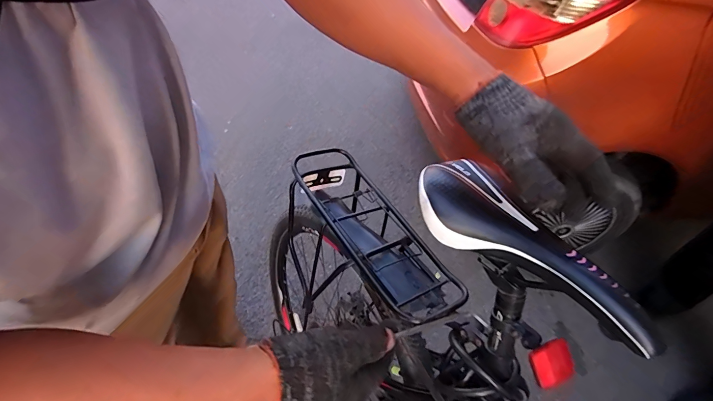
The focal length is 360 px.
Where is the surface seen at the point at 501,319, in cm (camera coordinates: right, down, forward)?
(16.7, 13.6, 41.9)

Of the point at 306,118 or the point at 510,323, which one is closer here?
the point at 510,323

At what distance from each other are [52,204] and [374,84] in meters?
1.968

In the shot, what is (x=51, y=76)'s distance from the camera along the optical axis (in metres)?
0.218

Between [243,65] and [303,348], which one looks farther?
[243,65]

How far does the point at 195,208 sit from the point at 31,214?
0.248 metres

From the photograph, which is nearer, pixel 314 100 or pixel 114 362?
pixel 114 362

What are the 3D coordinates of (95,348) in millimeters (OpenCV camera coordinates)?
(-215, 122, 300)

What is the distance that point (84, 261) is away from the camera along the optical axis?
0.320 meters

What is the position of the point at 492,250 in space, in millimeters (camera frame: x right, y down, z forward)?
(141, 52, 379)

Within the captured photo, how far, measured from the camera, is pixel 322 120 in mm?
1951

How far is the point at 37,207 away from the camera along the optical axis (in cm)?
23.9

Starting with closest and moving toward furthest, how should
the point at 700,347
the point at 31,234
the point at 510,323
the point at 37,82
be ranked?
the point at 37,82 → the point at 31,234 → the point at 510,323 → the point at 700,347

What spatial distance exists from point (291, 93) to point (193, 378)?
189.6cm

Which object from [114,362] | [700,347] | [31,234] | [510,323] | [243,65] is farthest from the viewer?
[243,65]

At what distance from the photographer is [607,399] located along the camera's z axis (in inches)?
44.92

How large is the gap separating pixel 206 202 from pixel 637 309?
507 millimetres

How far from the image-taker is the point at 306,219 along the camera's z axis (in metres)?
0.787

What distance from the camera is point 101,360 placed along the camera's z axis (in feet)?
0.963

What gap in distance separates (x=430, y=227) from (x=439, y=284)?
0.211 meters

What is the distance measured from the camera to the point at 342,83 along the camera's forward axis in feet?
6.937

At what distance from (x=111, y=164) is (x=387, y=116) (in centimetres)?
177.9

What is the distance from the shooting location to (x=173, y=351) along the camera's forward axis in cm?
31.9
